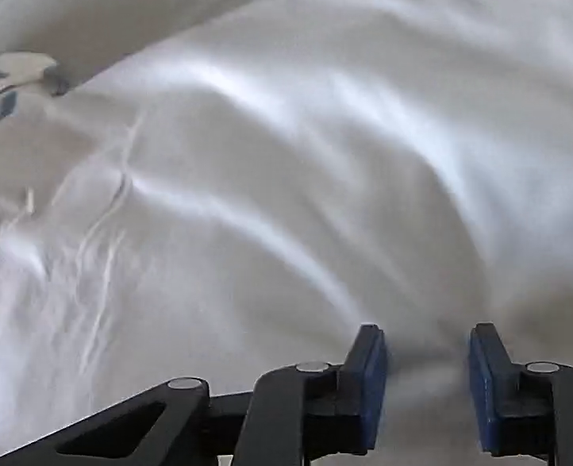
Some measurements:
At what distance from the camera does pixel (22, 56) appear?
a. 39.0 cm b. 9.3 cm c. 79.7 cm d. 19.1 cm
a
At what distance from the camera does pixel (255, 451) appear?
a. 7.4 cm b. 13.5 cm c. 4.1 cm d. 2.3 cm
a
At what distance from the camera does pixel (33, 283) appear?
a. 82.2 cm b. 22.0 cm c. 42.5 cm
b
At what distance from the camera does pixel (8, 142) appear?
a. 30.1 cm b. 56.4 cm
a
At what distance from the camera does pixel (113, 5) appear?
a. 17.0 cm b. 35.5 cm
b
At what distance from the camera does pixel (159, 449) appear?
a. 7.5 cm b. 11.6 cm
a
